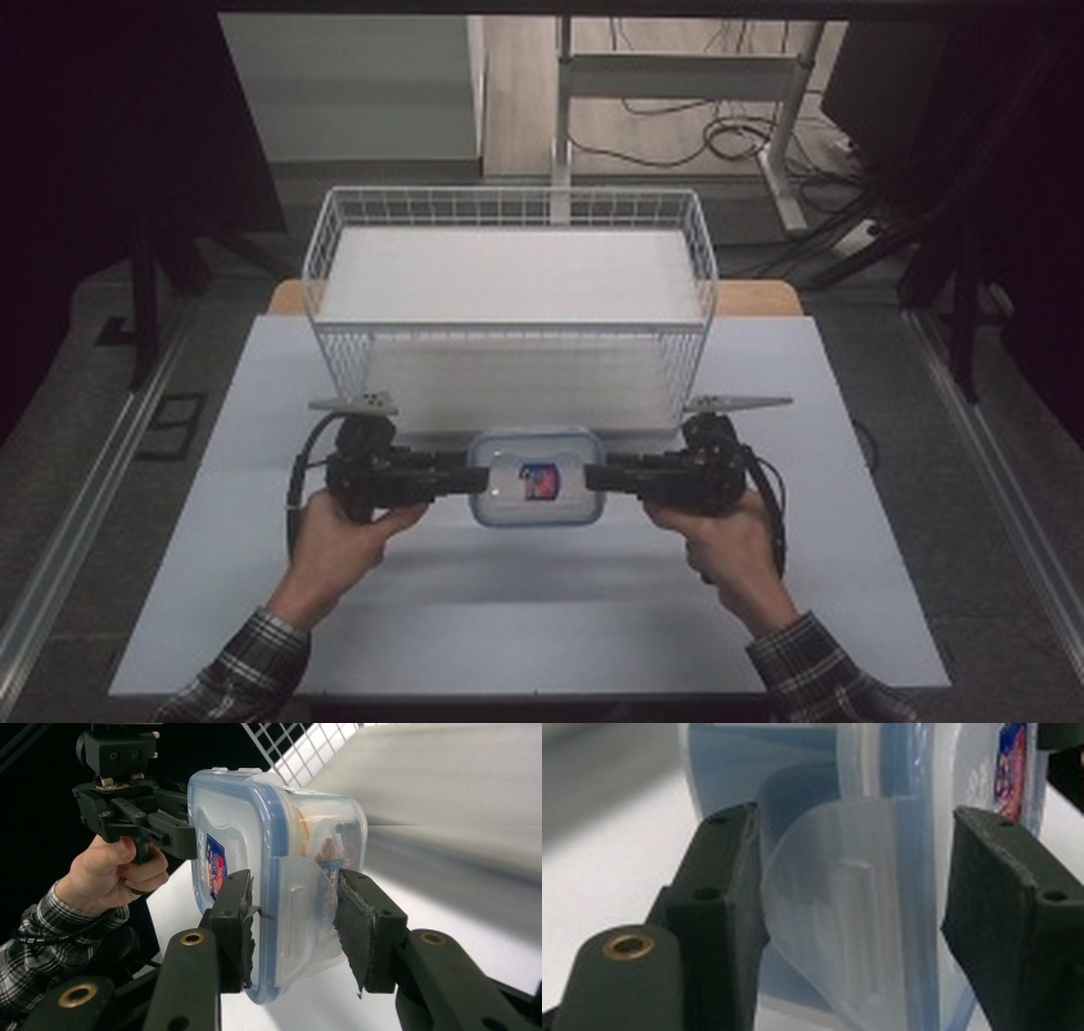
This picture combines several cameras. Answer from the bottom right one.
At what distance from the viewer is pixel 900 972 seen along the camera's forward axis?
0.130 metres

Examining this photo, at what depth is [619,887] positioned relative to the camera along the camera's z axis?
23.6cm

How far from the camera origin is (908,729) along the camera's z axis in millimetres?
104

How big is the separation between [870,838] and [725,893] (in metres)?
0.043

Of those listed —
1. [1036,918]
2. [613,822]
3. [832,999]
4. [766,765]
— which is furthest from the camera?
[613,822]

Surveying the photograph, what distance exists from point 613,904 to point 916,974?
5.63 inches

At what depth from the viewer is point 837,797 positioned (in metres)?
0.121

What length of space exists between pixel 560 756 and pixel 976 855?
21.6 cm

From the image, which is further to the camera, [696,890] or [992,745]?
[992,745]

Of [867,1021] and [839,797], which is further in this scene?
[867,1021]

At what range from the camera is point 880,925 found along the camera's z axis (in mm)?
127

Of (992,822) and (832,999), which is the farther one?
(832,999)

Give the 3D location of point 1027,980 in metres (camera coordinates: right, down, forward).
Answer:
(0.030, 0.014, 0.082)

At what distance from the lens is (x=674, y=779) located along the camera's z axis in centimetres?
28.7

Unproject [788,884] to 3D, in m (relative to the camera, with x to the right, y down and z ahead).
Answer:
(-0.006, 0.002, 0.143)

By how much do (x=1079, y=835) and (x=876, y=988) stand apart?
0.432 m

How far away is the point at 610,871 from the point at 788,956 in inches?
4.48

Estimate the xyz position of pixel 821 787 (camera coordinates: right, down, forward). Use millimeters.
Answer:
(2, -19, 123)

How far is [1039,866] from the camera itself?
87 mm

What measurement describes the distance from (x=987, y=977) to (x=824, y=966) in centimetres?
6.0

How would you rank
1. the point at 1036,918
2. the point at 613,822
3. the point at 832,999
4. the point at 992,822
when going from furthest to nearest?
the point at 613,822, the point at 832,999, the point at 992,822, the point at 1036,918

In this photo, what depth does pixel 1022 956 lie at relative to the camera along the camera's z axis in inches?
3.21

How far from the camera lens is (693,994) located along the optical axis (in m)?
0.084
